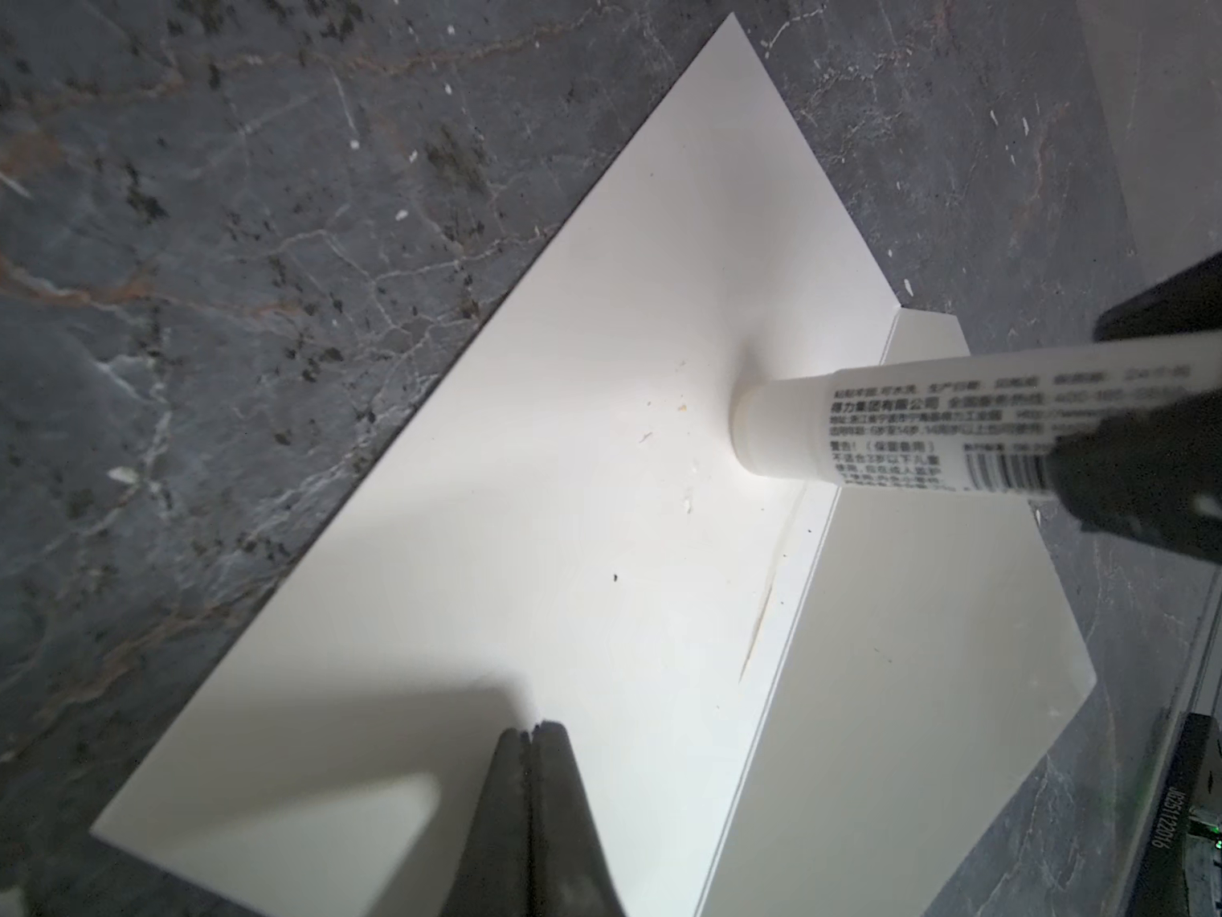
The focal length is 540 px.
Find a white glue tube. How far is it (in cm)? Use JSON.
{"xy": [947, 423], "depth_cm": 9.8}
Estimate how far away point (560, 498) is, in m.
0.108
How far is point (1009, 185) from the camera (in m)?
0.271
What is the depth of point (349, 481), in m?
0.089
